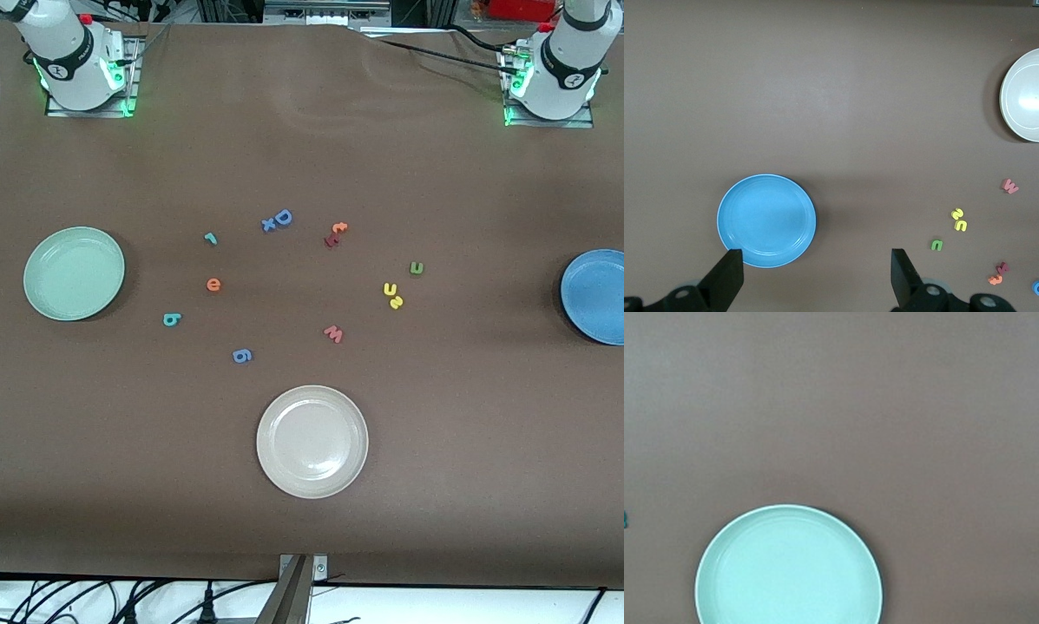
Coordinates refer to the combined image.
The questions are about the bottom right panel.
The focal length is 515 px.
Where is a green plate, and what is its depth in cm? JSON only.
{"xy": [787, 594], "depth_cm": 56.6}
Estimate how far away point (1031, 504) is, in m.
0.553
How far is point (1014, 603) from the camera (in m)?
0.570
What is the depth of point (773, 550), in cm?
55.8
